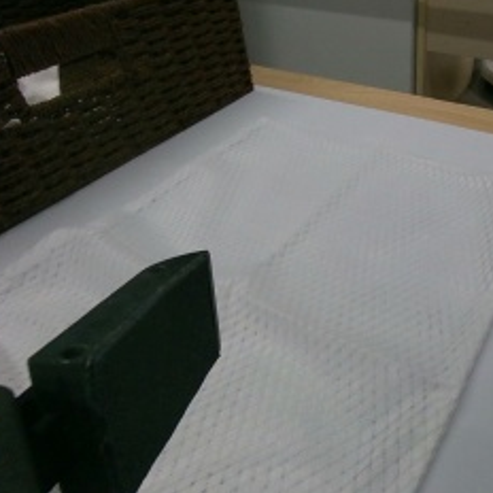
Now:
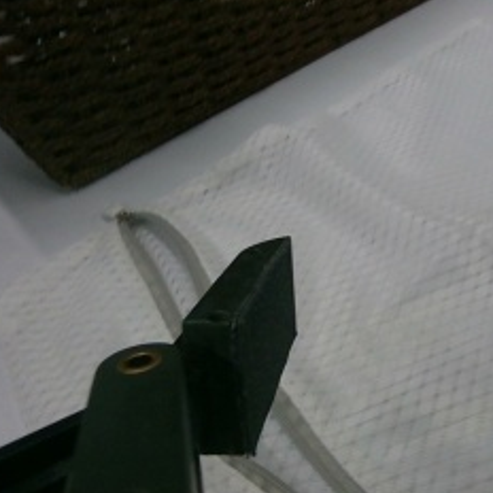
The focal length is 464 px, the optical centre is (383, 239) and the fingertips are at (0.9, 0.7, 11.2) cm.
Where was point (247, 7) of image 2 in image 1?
[34, 131]
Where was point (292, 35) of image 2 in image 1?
[88, 148]
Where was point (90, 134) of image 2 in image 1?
out of view
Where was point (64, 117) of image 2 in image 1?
out of view
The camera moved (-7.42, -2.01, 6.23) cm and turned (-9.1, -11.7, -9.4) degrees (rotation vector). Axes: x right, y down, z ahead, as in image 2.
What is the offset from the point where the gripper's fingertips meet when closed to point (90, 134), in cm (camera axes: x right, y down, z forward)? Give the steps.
Same point in image 1: out of view, so can't triangulate
Depth by eye ~ 25.3 cm
Right of the camera ~ -16.2 cm
Down from the camera ~ -5.8 cm
Offset = (right, down, depth) - fingertips = (-16.2, -5.8, 25.3) - (0.9, 0.7, 11.2) = (-17.1, -6.5, 14.1) cm
Would closing now pinch that exact spot? no
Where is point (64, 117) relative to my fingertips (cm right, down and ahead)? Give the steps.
Same point in image 1: out of view, so can't triangulate
Depth by eye ~ 24.0 cm
Right of the camera ~ -16.7 cm
Down from the camera ~ -6.4 cm
Offset = (right, down, depth) - fingertips = (-16.7, -6.4, 24.0) - (0.9, 0.7, 11.2) = (-17.6, -7.1, 12.8) cm
Would closing now pinch that exact spot? no
